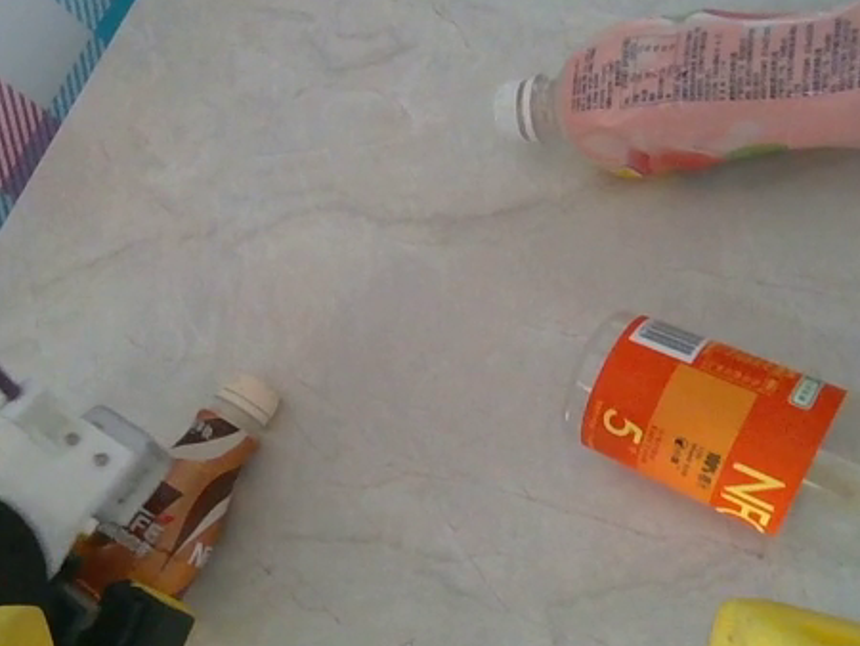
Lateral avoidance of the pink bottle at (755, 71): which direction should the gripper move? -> left
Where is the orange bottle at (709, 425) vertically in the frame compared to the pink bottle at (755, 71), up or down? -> down
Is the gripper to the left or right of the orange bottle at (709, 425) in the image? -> left
